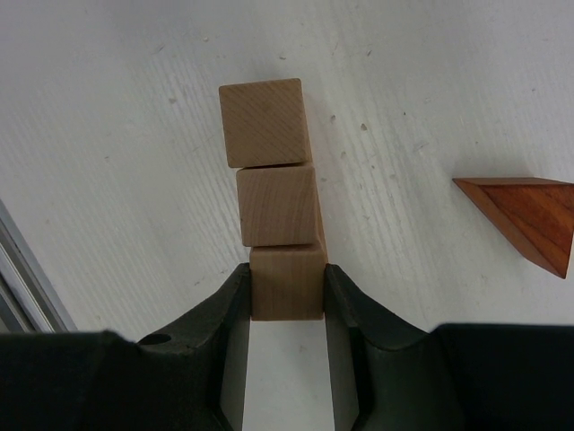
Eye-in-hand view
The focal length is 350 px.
Distance from the claw tips to the red-brown triangular block located at [531, 210] is estimated at 4.0 in.
In the gripper's forward direction, the gap from the tips to the reddish-brown rectangular wooden block located at [264, 118] measures 1.0 in.
The TCP must translate sideways to align with the reddish-brown rectangular wooden block located at [264, 118], by 0.4 in left.
